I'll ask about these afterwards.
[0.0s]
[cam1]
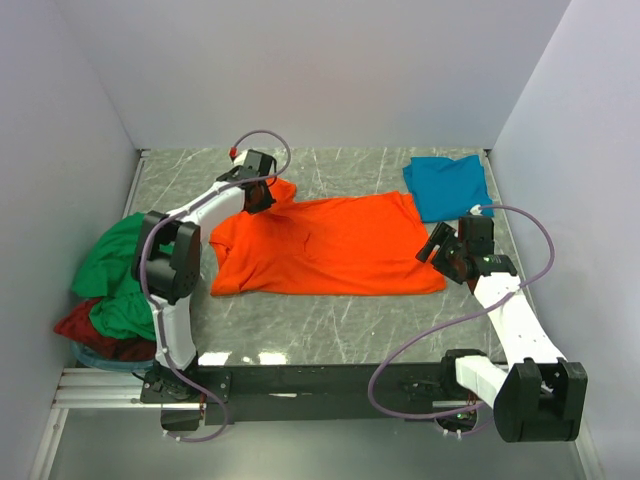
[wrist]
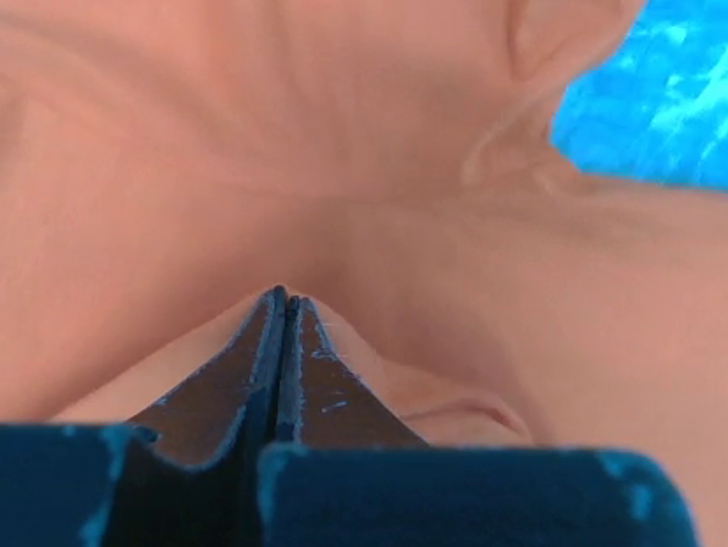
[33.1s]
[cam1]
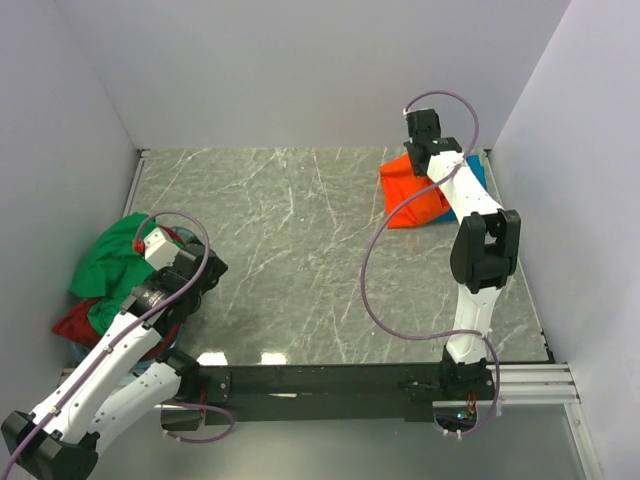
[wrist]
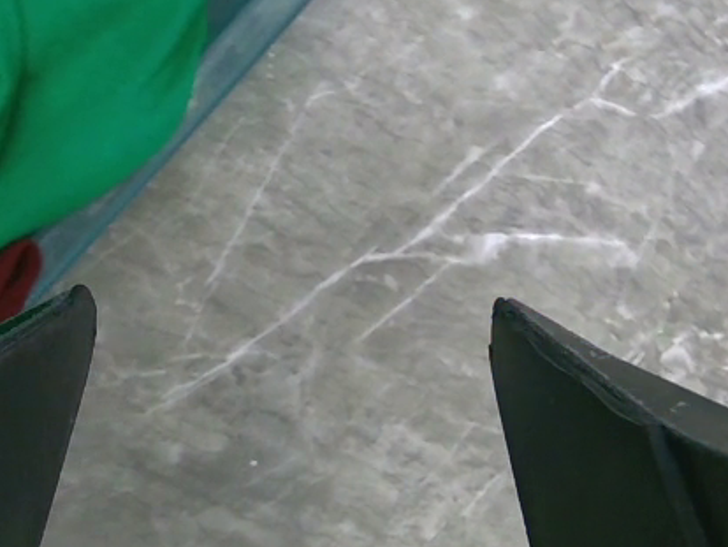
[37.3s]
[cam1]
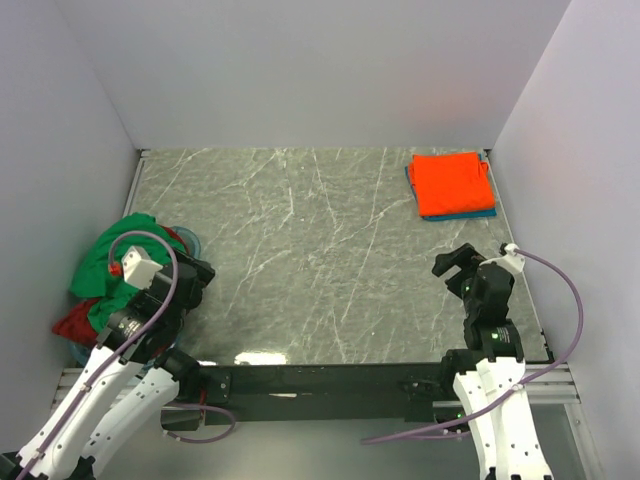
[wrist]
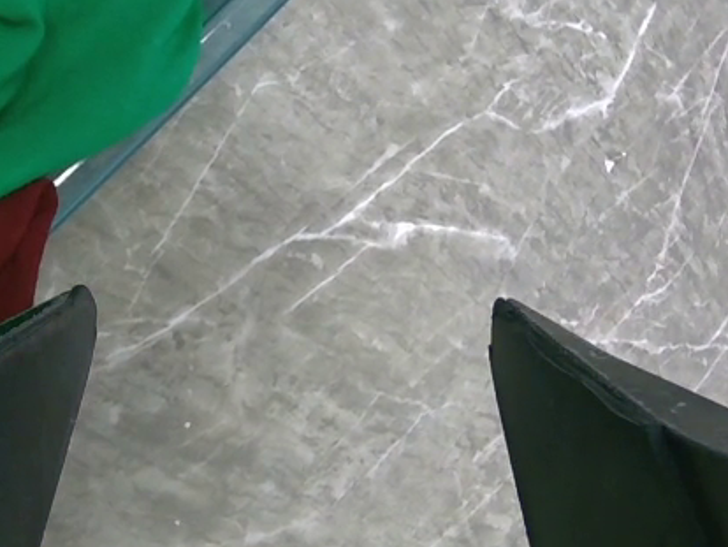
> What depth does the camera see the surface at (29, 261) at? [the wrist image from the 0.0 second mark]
7.5 in
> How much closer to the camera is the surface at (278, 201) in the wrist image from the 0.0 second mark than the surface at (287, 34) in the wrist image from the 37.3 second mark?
4.6 in
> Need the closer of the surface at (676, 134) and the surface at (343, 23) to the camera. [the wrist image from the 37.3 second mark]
the surface at (343, 23)
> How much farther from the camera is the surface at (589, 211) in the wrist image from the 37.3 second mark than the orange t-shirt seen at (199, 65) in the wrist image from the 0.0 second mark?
11.1 in
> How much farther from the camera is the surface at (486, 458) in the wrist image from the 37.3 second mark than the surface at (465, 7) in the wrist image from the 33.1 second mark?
4.4 in
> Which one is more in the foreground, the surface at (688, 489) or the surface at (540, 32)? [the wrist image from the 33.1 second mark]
the surface at (688, 489)
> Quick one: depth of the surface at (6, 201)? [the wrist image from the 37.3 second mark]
6.7 in
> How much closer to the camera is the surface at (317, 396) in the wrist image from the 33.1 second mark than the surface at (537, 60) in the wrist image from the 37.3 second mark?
4.7 in
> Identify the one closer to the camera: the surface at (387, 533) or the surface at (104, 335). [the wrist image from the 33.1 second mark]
the surface at (104, 335)
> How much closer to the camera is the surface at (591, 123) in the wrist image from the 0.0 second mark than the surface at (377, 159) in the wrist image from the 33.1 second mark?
3.4 in
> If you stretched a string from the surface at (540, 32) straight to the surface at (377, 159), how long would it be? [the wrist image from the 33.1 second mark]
4.3 in
